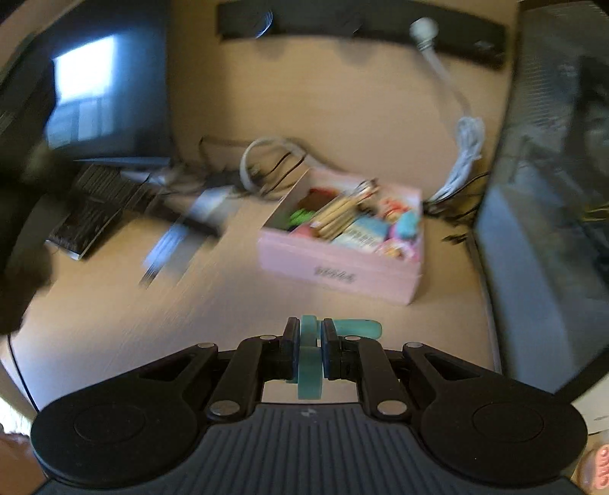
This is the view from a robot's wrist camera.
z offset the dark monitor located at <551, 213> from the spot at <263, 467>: 19.0 centimetres
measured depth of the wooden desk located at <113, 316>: 30.6 centimetres
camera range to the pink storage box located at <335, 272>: 33.7 centimetres
